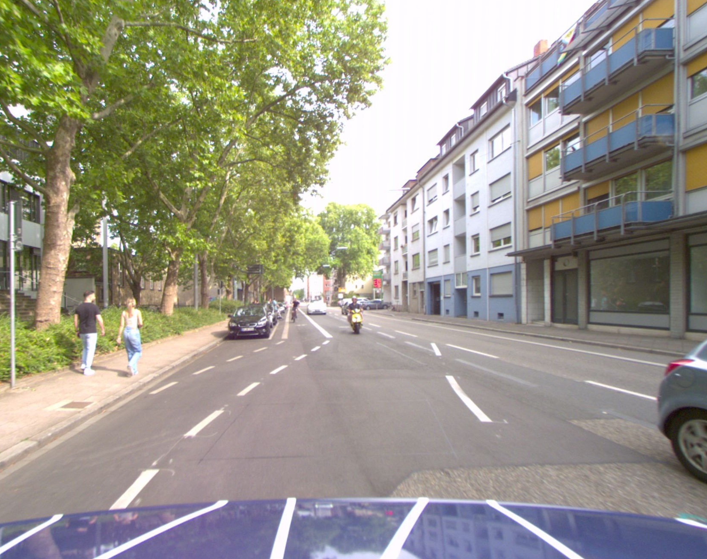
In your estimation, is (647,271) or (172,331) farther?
(647,271)

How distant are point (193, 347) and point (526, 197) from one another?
18502 millimetres

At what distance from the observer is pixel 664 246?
15.1 metres

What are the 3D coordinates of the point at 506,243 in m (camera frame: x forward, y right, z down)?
(24.51, 8.58, -1.95)

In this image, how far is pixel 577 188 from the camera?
18968mm

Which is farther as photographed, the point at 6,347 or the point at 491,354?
the point at 491,354

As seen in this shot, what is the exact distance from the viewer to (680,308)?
14.3 metres

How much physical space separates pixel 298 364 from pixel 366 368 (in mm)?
1845

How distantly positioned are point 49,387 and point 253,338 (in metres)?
10.9

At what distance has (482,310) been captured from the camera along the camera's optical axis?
26902 mm

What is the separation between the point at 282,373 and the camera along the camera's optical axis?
884 cm

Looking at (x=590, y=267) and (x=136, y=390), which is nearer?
(x=136, y=390)

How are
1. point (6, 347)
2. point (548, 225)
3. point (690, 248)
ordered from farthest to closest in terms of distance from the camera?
1. point (548, 225)
2. point (690, 248)
3. point (6, 347)

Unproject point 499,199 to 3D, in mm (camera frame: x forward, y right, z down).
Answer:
(25913, 8539, -4772)

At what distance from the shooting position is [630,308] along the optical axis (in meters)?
18.4

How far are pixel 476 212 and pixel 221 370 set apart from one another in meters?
22.6

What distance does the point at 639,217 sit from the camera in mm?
14385

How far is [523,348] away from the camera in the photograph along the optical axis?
44.8 feet

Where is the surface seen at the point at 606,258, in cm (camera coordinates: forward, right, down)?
(1732, 974, -72)

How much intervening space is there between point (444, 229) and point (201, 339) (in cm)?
2299

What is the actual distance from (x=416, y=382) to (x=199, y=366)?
5852 millimetres

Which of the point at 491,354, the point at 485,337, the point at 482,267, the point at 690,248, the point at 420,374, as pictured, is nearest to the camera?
the point at 420,374

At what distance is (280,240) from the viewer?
41912mm
